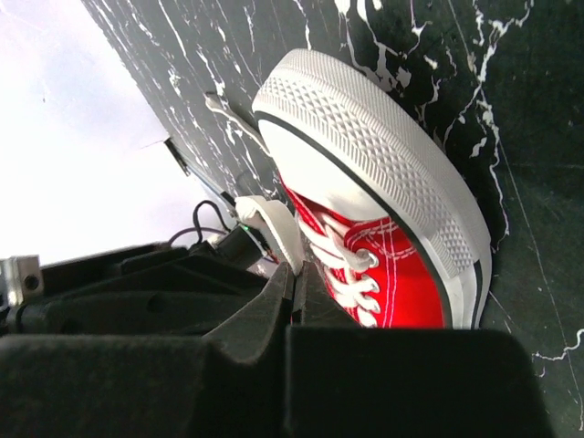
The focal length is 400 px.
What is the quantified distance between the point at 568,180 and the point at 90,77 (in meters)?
0.711

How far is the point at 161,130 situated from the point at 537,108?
2.461ft

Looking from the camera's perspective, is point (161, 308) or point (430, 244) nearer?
point (430, 244)

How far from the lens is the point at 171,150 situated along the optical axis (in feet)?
2.635

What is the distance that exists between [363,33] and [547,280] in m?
0.115

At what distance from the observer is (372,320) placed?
18.6 cm

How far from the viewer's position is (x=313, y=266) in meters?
0.133

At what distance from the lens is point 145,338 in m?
0.034

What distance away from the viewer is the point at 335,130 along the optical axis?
118 mm

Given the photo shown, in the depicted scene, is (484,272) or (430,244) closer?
(430,244)

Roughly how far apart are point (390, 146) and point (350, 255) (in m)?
0.057

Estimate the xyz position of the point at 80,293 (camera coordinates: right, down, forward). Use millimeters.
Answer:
(-84, 30, 162)

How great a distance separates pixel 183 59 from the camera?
34.3 centimetres

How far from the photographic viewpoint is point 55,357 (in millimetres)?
33

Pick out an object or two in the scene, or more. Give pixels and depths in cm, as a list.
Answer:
- shoe (406, 282): 15.2 cm

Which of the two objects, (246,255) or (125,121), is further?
(125,121)

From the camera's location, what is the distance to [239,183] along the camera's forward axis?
0.500 m

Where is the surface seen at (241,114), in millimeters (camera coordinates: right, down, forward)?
(-39, -82, 315)
